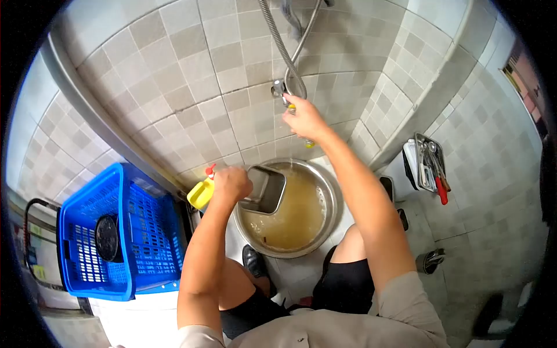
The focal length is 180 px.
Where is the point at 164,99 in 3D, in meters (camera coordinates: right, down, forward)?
(-0.303, -0.212, 0.354)

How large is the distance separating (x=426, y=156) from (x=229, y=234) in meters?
1.069

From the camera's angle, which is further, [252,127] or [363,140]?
[363,140]

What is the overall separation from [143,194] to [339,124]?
915 millimetres

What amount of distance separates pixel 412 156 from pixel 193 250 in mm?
895

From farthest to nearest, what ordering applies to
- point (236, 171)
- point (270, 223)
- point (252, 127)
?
point (270, 223) → point (252, 127) → point (236, 171)

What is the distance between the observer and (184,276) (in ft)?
0.927

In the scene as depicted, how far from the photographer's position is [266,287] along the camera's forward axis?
28.70 inches

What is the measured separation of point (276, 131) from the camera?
0.674 m

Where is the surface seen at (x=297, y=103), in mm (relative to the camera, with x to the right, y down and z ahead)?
(36, -176, 376)

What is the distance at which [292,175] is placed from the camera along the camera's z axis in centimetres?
87.1

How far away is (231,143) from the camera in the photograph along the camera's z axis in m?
0.645

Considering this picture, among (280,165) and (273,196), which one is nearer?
(273,196)

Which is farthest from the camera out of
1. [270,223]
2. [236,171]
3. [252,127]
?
[270,223]

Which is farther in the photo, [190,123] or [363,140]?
[363,140]

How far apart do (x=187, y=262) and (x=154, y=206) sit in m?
0.462

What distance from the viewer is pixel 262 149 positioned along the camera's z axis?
0.752 metres

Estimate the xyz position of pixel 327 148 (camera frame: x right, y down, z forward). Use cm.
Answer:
(9.3, -6.6, 34.7)

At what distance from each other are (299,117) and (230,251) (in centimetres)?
71.7

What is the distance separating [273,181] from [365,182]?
371 mm

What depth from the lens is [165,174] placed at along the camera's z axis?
61.3 centimetres

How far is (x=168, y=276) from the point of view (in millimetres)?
529

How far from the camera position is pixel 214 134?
0.567 meters
